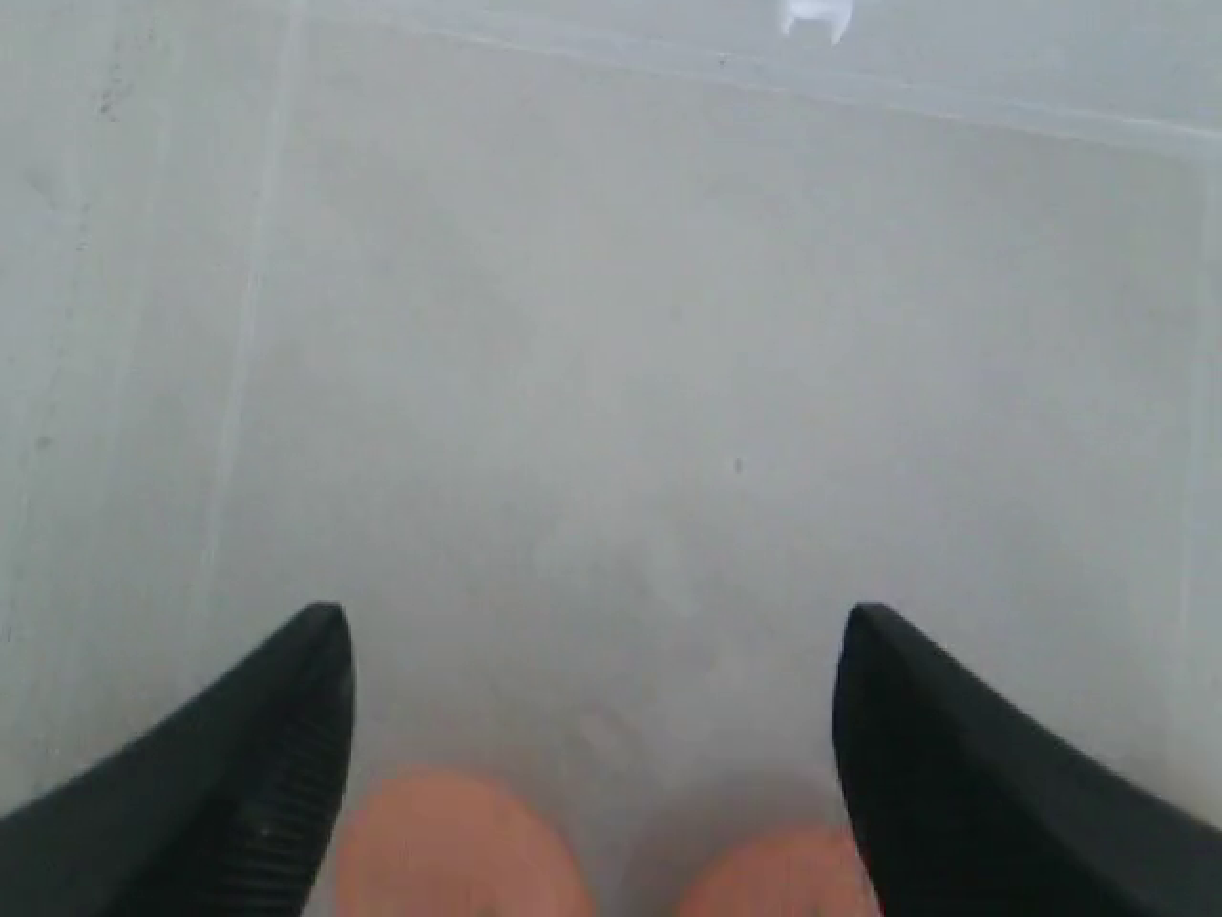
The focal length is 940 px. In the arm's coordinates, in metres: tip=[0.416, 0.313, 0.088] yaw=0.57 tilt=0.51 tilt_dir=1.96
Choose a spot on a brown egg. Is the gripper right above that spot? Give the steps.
Brown egg: pixel (443, 845)
Spot straight below the gripper: (555, 618)
Gap right in the image ≈ -0.022 m
Gap up in the image ≈ -0.037 m
Image right, in the arm's axes = (cos(yaw), sin(yaw)) = (cos(0.57), sin(0.57)) = (0.842, 0.540)
Image up, in the arm's axes = (-sin(yaw), cos(yaw)) = (-0.540, 0.842)
Move = gap right × image right + gap up × image up = -0.022 × (0.842, 0.540) + (-0.037) × (-0.540, 0.842) = (0.001, -0.043) m
Goal = tip + move = (0.416, 0.313) + (0.001, -0.043) = (0.417, 0.270) m
Distance to move = √(0.001² + (-0.043)²) = 0.043 m
Lined up (within 0.02 m)? 0.043 ≥ 0.02, so no
